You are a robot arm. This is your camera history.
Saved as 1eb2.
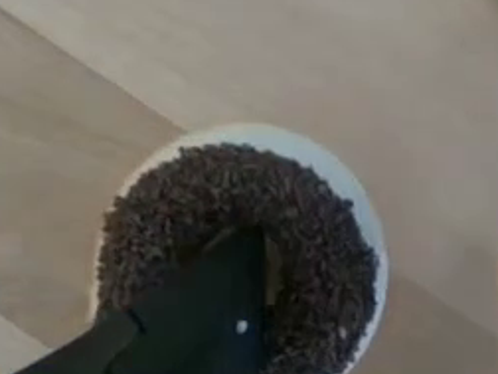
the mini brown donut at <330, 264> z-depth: 10.6 cm
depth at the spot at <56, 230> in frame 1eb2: 13.4 cm
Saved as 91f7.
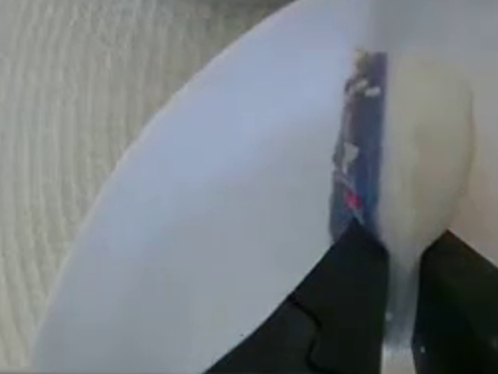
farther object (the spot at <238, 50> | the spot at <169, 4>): The spot at <169, 4>
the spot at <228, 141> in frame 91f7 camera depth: 13.7 cm
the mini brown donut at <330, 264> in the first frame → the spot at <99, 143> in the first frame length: 5.6 cm
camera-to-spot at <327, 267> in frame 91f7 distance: 8.5 cm
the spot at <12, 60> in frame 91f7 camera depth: 19.7 cm
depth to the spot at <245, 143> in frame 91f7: 13.7 cm
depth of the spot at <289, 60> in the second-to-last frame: 13.1 cm
